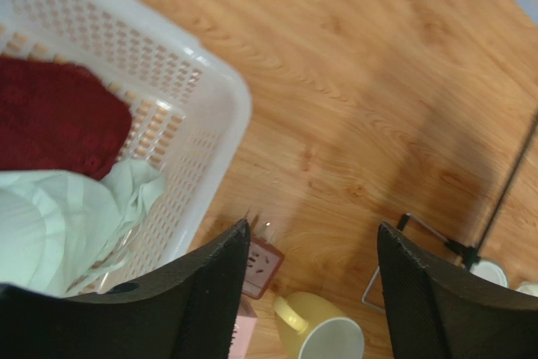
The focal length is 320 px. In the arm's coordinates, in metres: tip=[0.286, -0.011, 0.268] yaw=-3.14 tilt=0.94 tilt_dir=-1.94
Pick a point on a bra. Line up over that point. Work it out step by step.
Bra: pixel (51, 115)
Spot straight below the gripper: (218, 192)
Error right in the picture ≈ -0.149 m
Error up in the picture ≈ 0.071 m
Picture right, in the arm's axes = (cos(yaw), sin(yaw)) = (cos(-3.14), sin(-3.14)) = (-1.000, -0.002)
Picture up, in the arm's axes = (-sin(yaw), cos(yaw)) = (0.002, -1.000)
Move = error right × picture right + error up × picture up = -0.149 × (-1.000, -0.002) + 0.071 × (0.002, -1.000) = (0.149, -0.071) m
Goal = tip + move = (0.286, -0.011) + (0.149, -0.071) = (0.435, -0.082) m
Distance to move = √(0.149² + (-0.071)²) = 0.165 m
Already lined up (within 0.02 m)? 0.165 ≥ 0.02, so no
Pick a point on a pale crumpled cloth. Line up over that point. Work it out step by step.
Pale crumpled cloth: pixel (58, 224)
Spot straight below the gripper: (218, 192)
Error right in the picture ≈ -0.141 m
Error up in the picture ≈ -0.022 m
Picture right, in the arm's axes = (cos(yaw), sin(yaw)) = (cos(-3.14), sin(-3.14)) = (-1.000, -0.002)
Picture up, in the arm's axes = (-sin(yaw), cos(yaw)) = (0.002, -1.000)
Move = error right × picture right + error up × picture up = -0.141 × (-1.000, -0.002) + (-0.022) × (0.002, -1.000) = (0.141, 0.022) m
Goal = tip + move = (0.286, -0.011) + (0.141, 0.022) = (0.427, 0.011) m
Distance to move = √(0.141² + 0.022²) = 0.143 m
Already lined up (within 0.02 m)? 0.143 ≥ 0.02, so no
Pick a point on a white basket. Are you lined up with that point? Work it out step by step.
White basket: pixel (215, 82)
Spot straight below the gripper: (218, 192)
Error right in the picture ≈ -0.021 m
Error up in the picture ≈ 0.099 m
Picture right, in the arm's axes = (cos(yaw), sin(yaw)) = (cos(-3.14), sin(-3.14)) = (-1.000, -0.002)
Picture up, in the arm's axes = (-sin(yaw), cos(yaw)) = (0.002, -1.000)
Move = error right × picture right + error up × picture up = -0.021 × (-1.000, -0.002) + 0.099 × (0.002, -1.000) = (0.021, -0.099) m
Goal = tip + move = (0.286, -0.011) + (0.021, -0.099) = (0.307, -0.110) m
Distance to move = √(0.021² + (-0.099)²) = 0.101 m
Lined up (within 0.02 m)? 0.101 ≥ 0.02, so no
